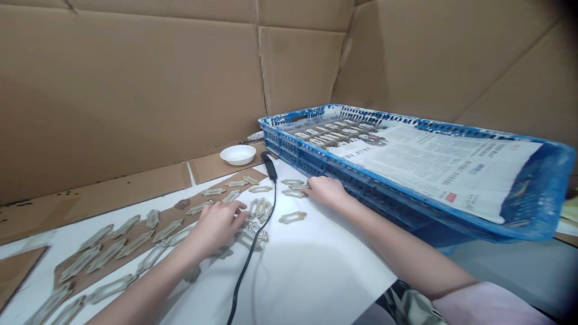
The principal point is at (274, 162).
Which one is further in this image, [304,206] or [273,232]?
[304,206]

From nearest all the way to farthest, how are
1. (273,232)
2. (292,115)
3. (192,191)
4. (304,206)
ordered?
(273,232)
(304,206)
(192,191)
(292,115)

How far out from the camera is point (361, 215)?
0.239 meters

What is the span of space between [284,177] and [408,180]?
27.1 centimetres

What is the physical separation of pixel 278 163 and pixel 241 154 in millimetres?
131

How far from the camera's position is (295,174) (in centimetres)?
43.3

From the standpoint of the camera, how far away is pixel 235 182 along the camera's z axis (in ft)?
1.331

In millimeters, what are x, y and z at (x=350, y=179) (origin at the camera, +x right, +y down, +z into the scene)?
(165, 50, 309)

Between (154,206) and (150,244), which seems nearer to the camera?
(150,244)

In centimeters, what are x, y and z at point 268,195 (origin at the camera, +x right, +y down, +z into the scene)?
(-1.4, 11.4, 36.3)

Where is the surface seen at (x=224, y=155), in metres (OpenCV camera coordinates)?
(-0.162, -0.027, 0.464)

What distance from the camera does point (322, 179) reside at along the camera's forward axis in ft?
0.978

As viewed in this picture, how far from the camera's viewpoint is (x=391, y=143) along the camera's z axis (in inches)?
15.75

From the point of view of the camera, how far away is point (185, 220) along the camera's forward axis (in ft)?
1.032

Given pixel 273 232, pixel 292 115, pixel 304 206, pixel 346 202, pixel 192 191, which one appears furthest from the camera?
pixel 292 115

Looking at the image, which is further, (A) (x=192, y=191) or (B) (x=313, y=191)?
(A) (x=192, y=191)

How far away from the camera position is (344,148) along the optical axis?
14.74 inches

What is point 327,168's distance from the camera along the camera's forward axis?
33.7 centimetres

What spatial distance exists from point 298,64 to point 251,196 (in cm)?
59.1

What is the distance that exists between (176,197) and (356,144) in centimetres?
52.5

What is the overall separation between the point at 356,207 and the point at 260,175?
0.875ft

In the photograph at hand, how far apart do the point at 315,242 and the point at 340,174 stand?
186 mm

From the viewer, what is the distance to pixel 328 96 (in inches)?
26.02
